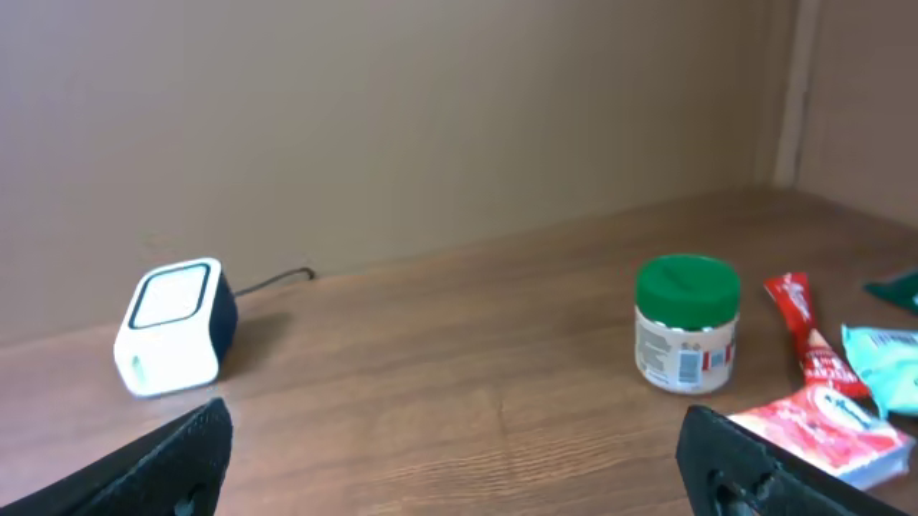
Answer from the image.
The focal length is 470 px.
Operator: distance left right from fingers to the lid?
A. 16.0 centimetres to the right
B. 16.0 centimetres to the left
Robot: A
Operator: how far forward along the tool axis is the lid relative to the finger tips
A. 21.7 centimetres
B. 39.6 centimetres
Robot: A
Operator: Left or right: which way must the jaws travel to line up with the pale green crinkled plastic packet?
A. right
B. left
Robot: A
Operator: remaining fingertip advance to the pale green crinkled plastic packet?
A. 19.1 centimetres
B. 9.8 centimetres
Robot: A
